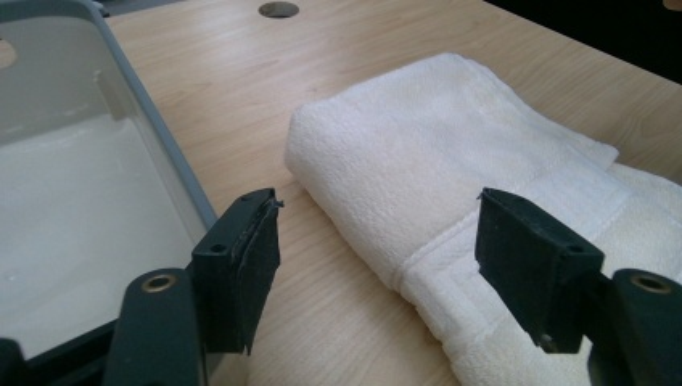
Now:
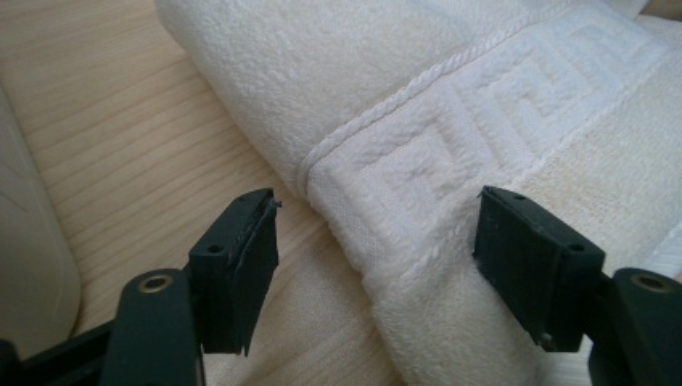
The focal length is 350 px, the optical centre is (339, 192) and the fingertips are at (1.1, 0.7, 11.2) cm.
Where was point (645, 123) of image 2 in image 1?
[617, 248]
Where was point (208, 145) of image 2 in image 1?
[315, 250]
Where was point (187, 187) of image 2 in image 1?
[304, 281]
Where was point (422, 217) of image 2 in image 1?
[479, 304]
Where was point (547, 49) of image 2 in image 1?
[548, 196]
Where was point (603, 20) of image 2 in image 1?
[586, 172]
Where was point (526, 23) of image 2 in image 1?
[533, 177]
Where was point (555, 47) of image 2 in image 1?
[554, 194]
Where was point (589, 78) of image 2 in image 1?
[578, 216]
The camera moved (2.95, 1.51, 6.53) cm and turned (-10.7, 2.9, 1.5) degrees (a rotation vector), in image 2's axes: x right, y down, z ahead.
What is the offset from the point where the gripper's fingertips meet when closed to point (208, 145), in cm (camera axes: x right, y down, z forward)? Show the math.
Match in image 1: (315, 250)
Lens distortion: small
Corrected for the turn = (315, 250) rotated by (10.7, -2.9, -1.5) degrees = (298, 185)
Parallax in x = 298 − 208 = 90 px
Pixels from centre = 298 − 339 = -41 px
Depth = (focal length × move right − pixels from centre × move ahead) / parallax = (350 × 2.95 − (-41) × 6.53) / 90 = (1032.5 − (-267.73)) / 90 = 1300.23 / 90 = 14.4 cm
Right of the camera = (x − centre x) × depth / focal length = (208 − 339) × 14.4 / 350 = -5.4 cm
Down from the camera = (y − centre y) × depth / focal length = (145 − 192) × 14.4 / 350 = -1.9 cm
Offset = (right, down, depth) − fingertips = (-5.4, -1.9, 14.4) − (1.1, 0.7, 11.2) = (-6.5, -2.6, 3.2) cm
Between the fingers? no
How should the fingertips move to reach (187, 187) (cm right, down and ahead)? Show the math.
Match in image 1: (304, 281)
Lens distortion: small
Corrected for the turn = (304, 281) rotated by (10.7, -2.9, -1.5) degrees = (289, 215)
Parallax in x = 289 − 187 = 102 px
Pixels from centre = 289 − 339 = -50 px
Depth = (focal length × move right − pixels from centre × move ahead) / parallax = (350 × 2.95 − (-50) × 6.53) / 102 = (1032.5 − (-326.5)) / 102 = 1359 / 102 = 13.3 cm
Right of the camera = (x − centre x) × depth / focal length = (187 − 339) × 13.3 / 350 = -5.8 cm
Down from the camera = (y − centre y) × depth / focal length = (187 − 192) × 13.3 / 350 = -0.2 cm
Offset = (right, down, depth) − fingertips = (-5.8, -0.2, 13.3) − (1.1, 0.7, 11.2) = (-6.9, -0.9, 2.1) cm
Between the fingers? no
